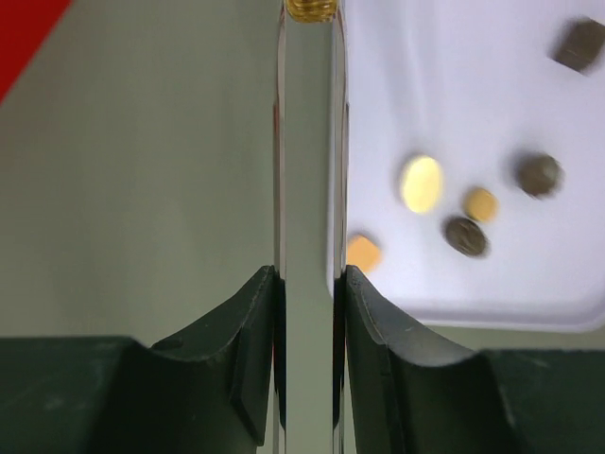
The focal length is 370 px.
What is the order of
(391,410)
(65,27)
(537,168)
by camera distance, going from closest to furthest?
(391,410) < (537,168) < (65,27)

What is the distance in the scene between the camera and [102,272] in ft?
1.029

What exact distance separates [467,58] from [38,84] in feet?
1.059

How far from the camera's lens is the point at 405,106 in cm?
26.6

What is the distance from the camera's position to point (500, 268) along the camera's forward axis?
0.939ft

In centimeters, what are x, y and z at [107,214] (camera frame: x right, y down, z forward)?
(-16.5, -1.1, 30.2)

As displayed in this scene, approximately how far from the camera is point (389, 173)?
10.89 inches

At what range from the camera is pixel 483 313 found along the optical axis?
0.294m

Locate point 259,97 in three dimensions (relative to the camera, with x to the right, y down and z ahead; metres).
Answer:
(-0.036, -0.096, 0.274)

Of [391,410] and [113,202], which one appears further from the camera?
[113,202]

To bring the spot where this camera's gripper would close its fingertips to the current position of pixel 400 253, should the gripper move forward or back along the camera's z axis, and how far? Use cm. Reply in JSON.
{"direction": "forward", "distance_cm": 14.0}

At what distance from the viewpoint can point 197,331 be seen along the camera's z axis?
8.0 centimetres

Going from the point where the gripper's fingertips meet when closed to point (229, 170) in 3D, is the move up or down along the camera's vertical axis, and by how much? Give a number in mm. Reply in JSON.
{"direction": "up", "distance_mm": 63}

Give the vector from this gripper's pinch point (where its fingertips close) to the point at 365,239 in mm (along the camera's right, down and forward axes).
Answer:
(43, -10, 130)

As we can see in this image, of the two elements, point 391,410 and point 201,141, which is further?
point 201,141

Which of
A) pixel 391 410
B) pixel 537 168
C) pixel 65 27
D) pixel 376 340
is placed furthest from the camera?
pixel 65 27

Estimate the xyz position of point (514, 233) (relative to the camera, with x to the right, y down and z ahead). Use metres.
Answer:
(0.158, 0.004, 0.280)

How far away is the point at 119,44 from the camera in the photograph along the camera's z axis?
10.75 inches

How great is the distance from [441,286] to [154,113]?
0.261 m

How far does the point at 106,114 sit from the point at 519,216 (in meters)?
0.326

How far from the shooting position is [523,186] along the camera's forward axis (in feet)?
0.836

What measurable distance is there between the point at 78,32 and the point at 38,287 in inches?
8.44

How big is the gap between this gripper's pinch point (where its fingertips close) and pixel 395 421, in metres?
0.103

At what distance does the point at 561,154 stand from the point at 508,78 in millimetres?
68

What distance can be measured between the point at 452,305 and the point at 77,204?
0.317 meters

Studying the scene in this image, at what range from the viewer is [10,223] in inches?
12.23
